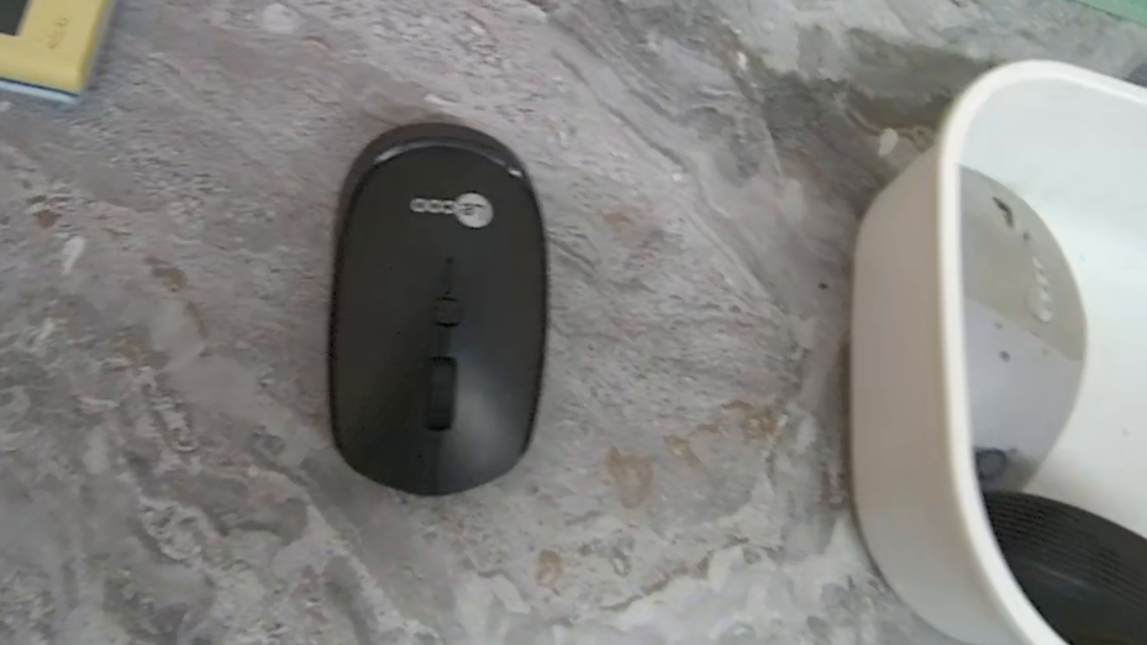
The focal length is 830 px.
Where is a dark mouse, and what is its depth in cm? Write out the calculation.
Location: (438, 309)
Opposite edges: (331, 304), (545, 314)
Apparent span = √((545 − 331)² + (314 − 304)²) = 214 px
Actual span ≈ 5.4 cm
Depth = focal length × actual span ÷ apparent span = 830 × 5.4 ÷ 214 = 20.9 cm
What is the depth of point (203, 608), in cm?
20.0
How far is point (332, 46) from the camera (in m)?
0.256
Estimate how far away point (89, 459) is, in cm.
20.3
